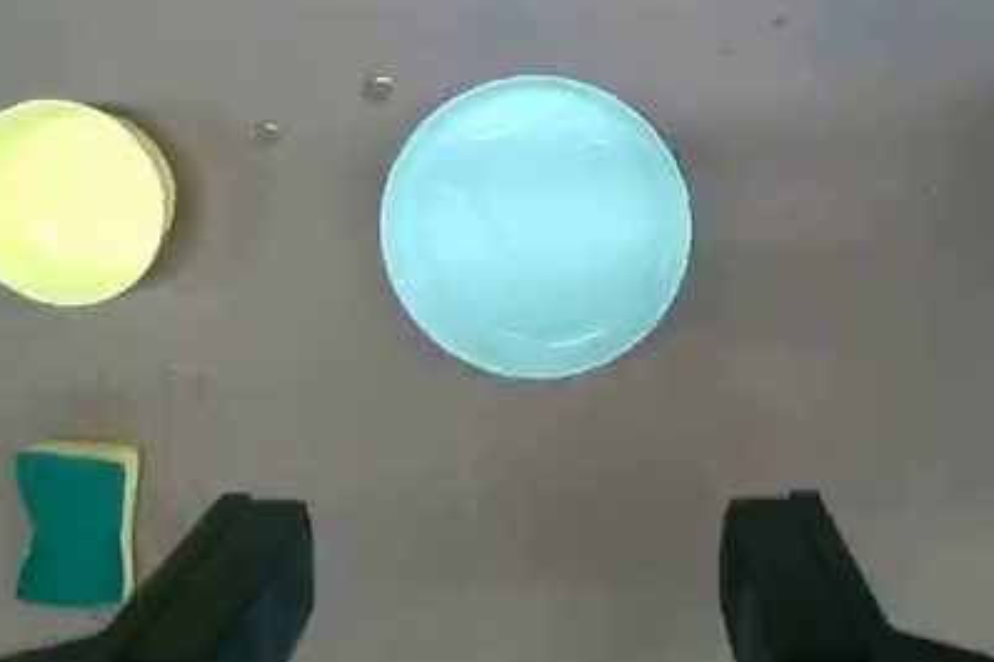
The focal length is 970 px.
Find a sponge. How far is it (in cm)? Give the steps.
Position in the image: (81, 520)
Endpoints: (28, 524), (136, 524)
Span in pixels = 136 - 28 = 108 px
Physical span ≈ 6.7 cm
Distance = focal length × physical span / span in pixels = 970 × 6.7 / 108 = 60.2 cm
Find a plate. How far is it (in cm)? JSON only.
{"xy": [535, 226], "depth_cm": 59.1}
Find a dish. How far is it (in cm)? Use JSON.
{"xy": [66, 201], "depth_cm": 58.3}
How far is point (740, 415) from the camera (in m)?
0.617
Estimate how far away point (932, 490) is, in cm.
62.8
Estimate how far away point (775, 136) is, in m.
0.583
